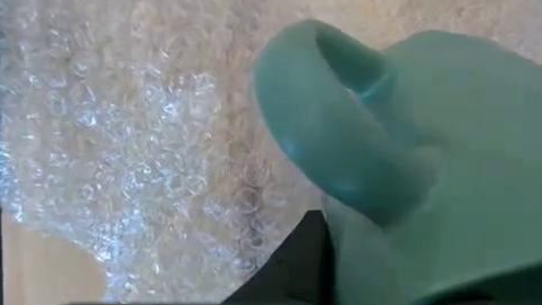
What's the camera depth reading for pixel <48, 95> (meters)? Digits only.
0.170
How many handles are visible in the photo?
One handle
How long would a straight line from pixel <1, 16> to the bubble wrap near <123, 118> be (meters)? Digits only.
0.069
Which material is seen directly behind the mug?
Clear bubble wrap
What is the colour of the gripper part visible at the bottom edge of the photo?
The visible gripper part is black.
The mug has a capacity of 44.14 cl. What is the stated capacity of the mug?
44.14 cl
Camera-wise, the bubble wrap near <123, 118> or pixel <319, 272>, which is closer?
pixel <319, 272>
